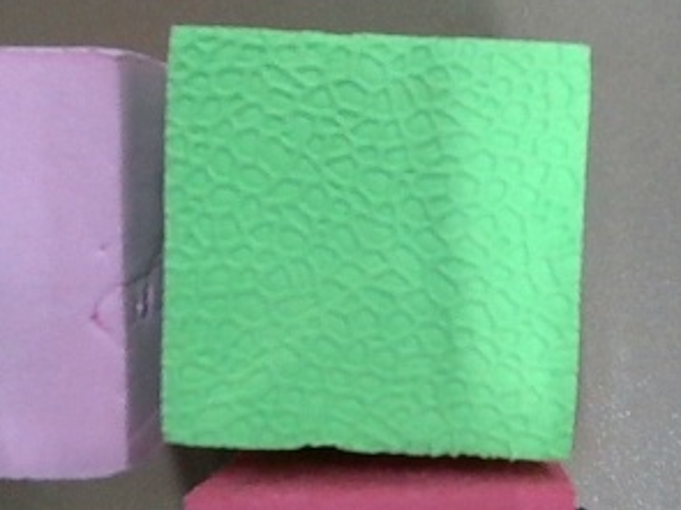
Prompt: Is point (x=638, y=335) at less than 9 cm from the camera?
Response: No

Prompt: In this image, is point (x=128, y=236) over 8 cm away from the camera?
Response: Yes

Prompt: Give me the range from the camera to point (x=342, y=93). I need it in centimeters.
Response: 12.9

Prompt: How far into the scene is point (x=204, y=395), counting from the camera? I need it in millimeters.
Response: 133

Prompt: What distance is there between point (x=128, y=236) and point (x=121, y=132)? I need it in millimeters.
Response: 15

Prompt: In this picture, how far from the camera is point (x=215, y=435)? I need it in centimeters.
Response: 13.3

